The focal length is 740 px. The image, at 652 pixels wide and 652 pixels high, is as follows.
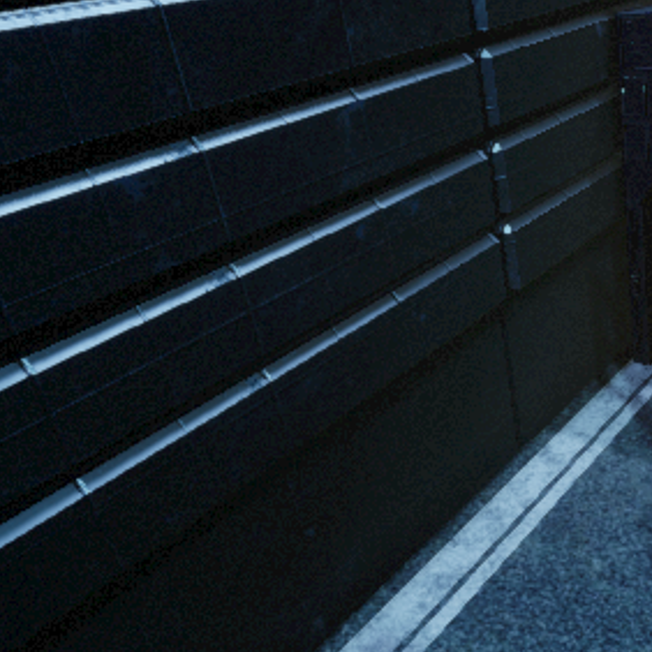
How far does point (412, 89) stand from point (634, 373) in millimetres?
5917

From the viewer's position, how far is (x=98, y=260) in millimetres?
5053

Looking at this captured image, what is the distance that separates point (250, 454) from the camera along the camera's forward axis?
6.15 m

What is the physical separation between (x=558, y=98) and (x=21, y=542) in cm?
651

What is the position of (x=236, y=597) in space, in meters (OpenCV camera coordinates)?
(-0.67, 2.27, 6.65)

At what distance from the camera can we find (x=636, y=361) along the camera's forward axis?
10327 millimetres

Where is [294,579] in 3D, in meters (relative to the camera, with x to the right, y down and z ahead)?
(-0.21, 2.28, 7.05)

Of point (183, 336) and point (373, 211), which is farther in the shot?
point (373, 211)

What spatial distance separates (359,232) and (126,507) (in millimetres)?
2740

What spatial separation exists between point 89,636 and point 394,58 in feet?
16.5

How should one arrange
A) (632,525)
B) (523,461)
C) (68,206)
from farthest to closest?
(523,461) > (632,525) > (68,206)

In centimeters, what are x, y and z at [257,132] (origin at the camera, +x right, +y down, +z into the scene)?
(-45, -142, 557)

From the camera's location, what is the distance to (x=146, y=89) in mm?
4999

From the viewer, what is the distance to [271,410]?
6.19 metres

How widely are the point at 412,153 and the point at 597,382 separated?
17.4 ft

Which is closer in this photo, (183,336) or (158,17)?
(158,17)

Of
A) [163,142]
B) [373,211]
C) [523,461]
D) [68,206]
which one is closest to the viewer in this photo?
[68,206]

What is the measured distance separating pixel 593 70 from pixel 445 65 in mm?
2644

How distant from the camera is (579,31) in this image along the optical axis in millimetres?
7916

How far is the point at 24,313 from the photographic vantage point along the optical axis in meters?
4.85

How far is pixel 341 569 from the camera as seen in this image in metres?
7.43

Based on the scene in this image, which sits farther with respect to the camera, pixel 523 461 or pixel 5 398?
pixel 523 461

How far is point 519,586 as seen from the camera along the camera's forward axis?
24.4 ft
